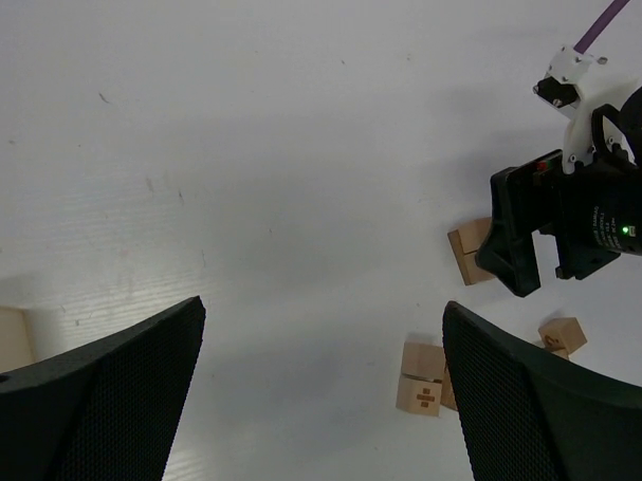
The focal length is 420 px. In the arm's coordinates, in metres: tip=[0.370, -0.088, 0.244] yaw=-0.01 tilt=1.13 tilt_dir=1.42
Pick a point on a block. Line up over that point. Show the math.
Block: at (563, 333)
Going straight down, the gripper lands at: (255, 331)
Gap right in the picture ≈ 0.318 m
Gap up in the picture ≈ 0.004 m
Picture right, in the arm's axes = (cos(yaw), sin(yaw)) = (cos(-0.01), sin(-0.01)) = (1.000, -0.010)
Picture up, in the arm's axes = (-sin(yaw), cos(yaw)) = (0.010, 1.000)
Move = gap right × picture right + gap up × picture up = 0.318 × (1.000, -0.010) + 0.004 × (0.010, 1.000) = (0.318, 0.001) m
Target = tip + move = (0.370, -0.088) + (0.318, 0.001) = (0.688, -0.087) m
Length of the move = √(0.318² + 0.001²) = 0.318 m
Lined up before the move (within 0.02 m)? 0.318 ≥ 0.02, so no
